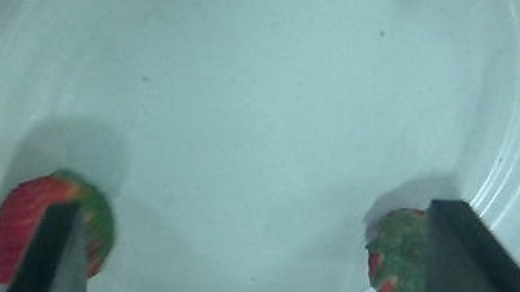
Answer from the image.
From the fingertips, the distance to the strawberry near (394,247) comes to 7.9 centimeters.
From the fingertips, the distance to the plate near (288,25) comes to 5.9 centimeters.
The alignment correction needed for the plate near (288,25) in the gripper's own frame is 1.0 centimeters to the right and 3.7 centimeters up.
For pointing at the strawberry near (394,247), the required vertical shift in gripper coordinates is down.
